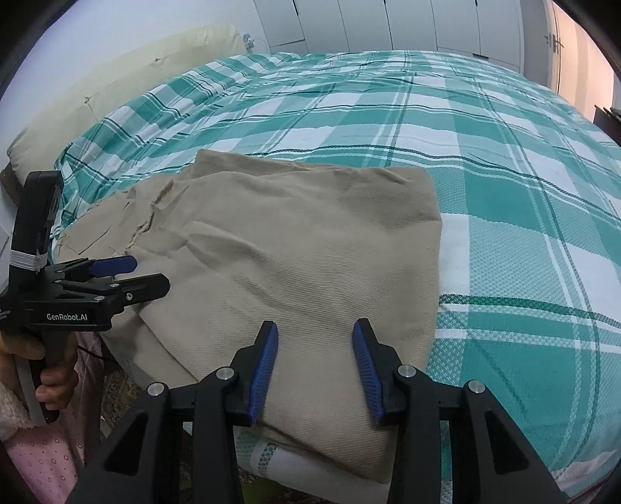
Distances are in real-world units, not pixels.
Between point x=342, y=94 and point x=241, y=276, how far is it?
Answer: Around 45.3 cm.
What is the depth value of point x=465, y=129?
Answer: Around 24.2 cm.
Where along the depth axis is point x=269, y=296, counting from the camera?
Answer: Around 13.5 cm.
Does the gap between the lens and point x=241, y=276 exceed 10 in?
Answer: No.
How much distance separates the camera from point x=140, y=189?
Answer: Around 29.5 cm.
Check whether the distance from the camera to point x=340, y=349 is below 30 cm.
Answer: Yes.
